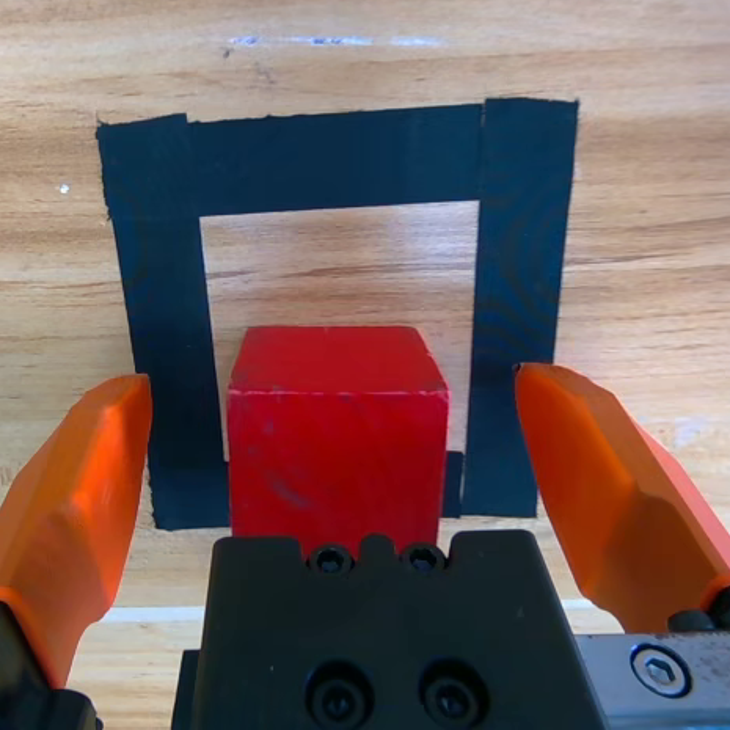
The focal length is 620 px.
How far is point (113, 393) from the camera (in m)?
0.13
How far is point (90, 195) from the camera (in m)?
0.14
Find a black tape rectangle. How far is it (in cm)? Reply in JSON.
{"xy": [339, 156], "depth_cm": 13.4}
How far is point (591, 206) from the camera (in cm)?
13.5
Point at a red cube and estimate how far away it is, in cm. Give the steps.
Pixel: (339, 430)
Endpoints: (227, 438), (446, 441)
Size in pixels = √((446 − 227)² + (441 − 438)²) = 219 px
Physical size ≈ 4.2 cm
Depth = focal length × physical size ÷ size in pixels = 620 × 4.2 ÷ 219 = 11.9 cm
